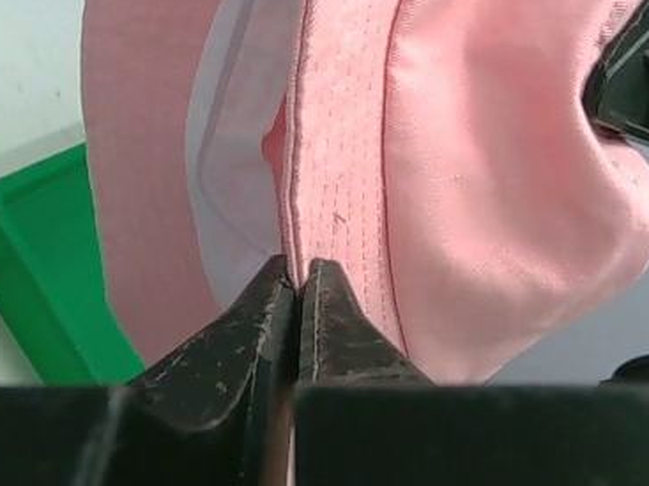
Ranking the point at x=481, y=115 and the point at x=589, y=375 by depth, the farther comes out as the point at x=589, y=375.
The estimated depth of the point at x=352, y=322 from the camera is 0.104 m.
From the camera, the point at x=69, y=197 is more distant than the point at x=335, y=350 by 0.501 m.
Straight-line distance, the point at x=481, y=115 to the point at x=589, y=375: 0.740 m.
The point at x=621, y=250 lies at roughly 0.191 m from the camera.
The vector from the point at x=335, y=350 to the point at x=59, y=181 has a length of 0.550 m.
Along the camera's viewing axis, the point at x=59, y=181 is 0.590 m out.
